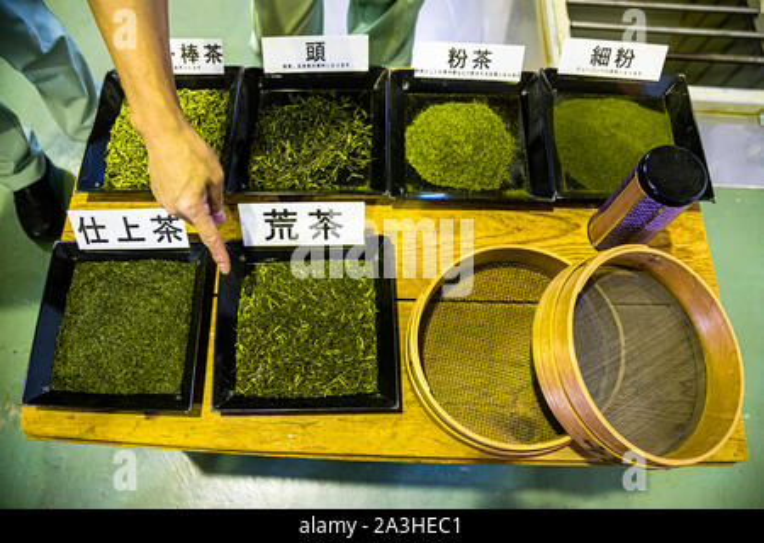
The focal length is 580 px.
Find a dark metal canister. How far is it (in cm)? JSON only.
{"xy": [649, 197], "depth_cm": 67.3}
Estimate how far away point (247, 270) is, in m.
0.785
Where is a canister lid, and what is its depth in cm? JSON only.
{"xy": [673, 175], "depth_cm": 66.0}
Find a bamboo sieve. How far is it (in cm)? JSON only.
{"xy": [639, 358], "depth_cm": 67.0}
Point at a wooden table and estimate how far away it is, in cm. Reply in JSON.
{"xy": [367, 428], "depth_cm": 73.0}
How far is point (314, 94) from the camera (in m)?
0.974
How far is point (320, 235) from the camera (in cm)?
77.8
